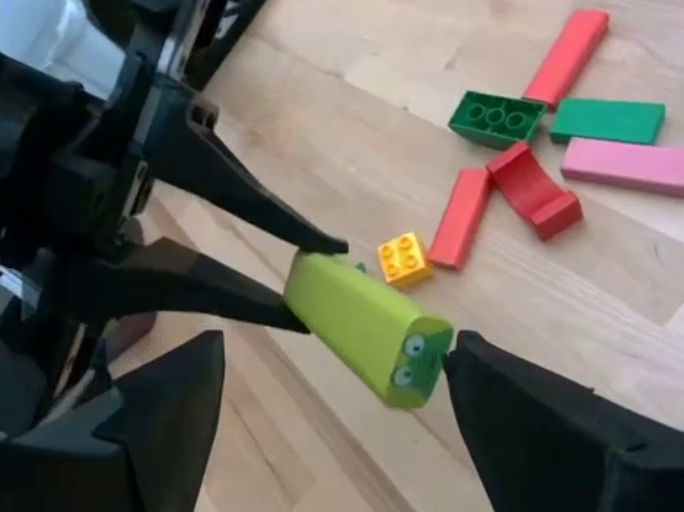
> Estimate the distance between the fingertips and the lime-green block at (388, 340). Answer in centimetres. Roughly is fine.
approx 2 centimetres
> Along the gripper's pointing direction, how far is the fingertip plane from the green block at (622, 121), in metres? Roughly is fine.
Approx. 0.22 metres.
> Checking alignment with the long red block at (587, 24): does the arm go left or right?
right
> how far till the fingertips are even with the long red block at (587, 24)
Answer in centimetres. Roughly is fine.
Roughly 28 centimetres ahead of the tips.
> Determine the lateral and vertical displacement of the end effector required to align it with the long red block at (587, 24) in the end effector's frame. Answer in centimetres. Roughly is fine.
It's 20 centimetres right and 10 centimetres up.
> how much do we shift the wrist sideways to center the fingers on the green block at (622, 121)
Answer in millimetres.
For the green block at (622, 121): 201 millimetres right.
